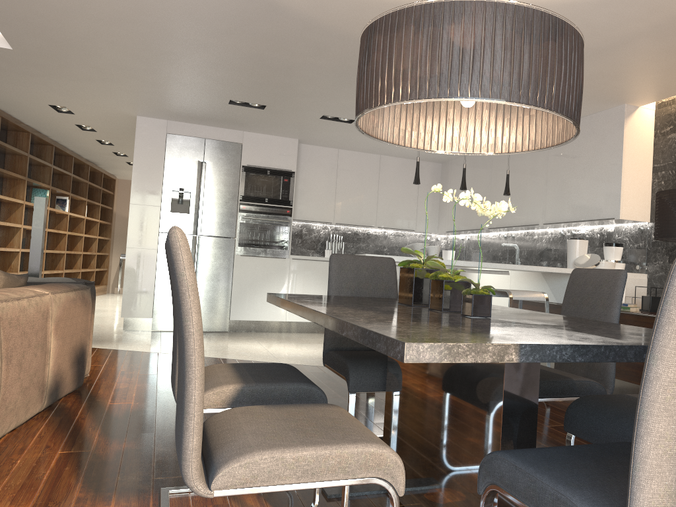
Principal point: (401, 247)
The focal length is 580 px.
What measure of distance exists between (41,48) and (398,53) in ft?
13.8

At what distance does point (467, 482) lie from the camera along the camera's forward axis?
1.77 metres

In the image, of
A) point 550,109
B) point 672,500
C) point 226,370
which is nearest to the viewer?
point 672,500

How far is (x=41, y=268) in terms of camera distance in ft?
14.2

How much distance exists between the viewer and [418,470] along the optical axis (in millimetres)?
2093

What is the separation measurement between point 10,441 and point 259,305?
4.62 meters

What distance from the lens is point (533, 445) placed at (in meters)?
1.66

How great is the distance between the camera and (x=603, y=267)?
5.15 metres

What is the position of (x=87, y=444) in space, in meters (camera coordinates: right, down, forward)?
(-1.46, 0.91, 2.70)

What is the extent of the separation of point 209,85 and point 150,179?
196cm

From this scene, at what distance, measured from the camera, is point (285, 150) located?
743 centimetres

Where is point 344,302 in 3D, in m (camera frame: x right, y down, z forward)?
(-0.22, 0.21, 2.25)

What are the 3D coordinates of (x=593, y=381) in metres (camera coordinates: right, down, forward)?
(0.82, 0.57, 2.48)

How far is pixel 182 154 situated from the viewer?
696cm

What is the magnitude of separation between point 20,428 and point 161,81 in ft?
11.5

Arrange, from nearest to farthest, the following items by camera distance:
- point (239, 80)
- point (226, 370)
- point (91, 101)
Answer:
point (226, 370), point (239, 80), point (91, 101)

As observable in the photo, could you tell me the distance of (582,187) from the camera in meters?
5.62

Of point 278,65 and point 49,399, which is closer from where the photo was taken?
point 49,399

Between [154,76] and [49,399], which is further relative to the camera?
[154,76]

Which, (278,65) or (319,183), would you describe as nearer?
(278,65)

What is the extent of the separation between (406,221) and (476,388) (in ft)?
21.8

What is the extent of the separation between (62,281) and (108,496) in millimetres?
2158

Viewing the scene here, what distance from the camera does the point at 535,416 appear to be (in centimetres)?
166
